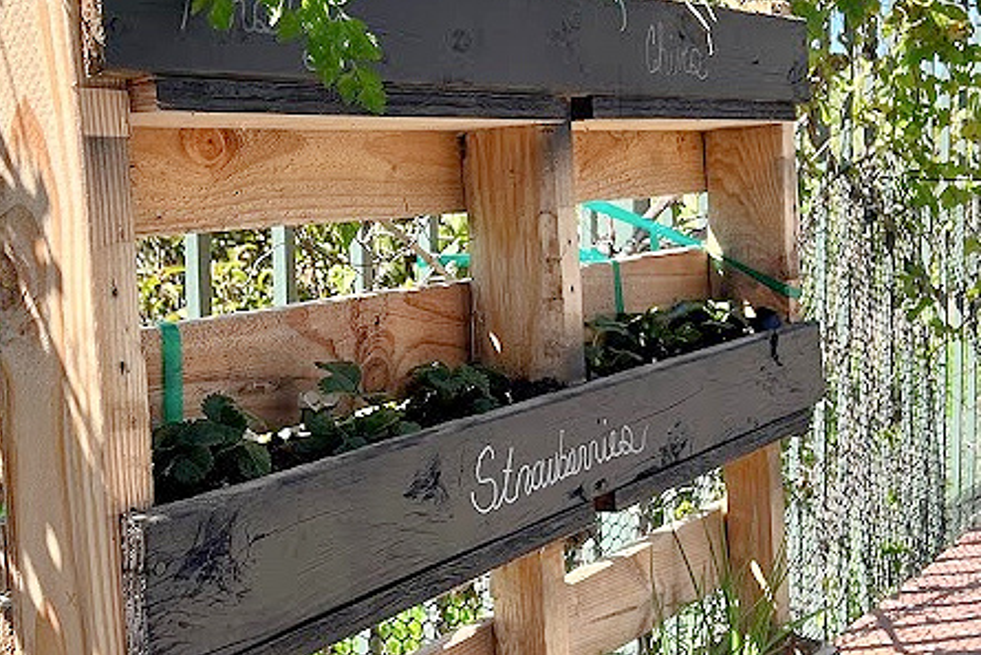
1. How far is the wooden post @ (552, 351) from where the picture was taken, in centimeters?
269.3 cm.
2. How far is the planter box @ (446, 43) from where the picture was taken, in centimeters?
240.4 cm.
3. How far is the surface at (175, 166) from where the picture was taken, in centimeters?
228.6 cm.
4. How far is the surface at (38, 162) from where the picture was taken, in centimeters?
208.3 cm.
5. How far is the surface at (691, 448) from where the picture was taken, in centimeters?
291.6 cm.
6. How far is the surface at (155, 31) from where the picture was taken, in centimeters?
206.6 cm.
